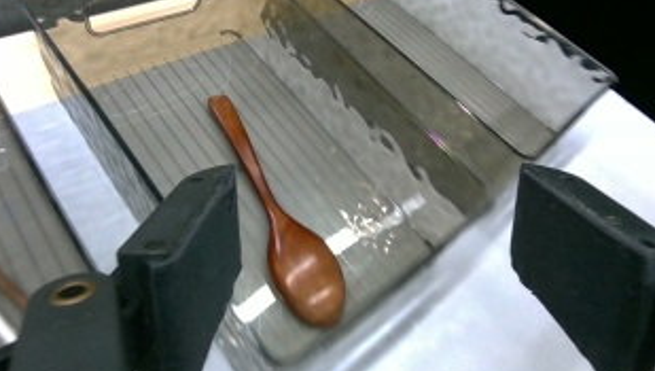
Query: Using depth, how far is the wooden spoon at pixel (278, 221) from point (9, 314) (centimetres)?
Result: They're about 14.6 centimetres apart.
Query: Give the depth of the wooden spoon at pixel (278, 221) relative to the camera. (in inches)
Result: Maybe 11.4 inches.
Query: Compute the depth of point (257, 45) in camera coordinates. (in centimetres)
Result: About 38.1 centimetres.
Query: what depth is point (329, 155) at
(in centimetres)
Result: Around 34.0 centimetres.
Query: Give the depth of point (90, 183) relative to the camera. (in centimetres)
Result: 28.8 centimetres, roughly.
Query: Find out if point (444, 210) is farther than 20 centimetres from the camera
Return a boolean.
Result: True
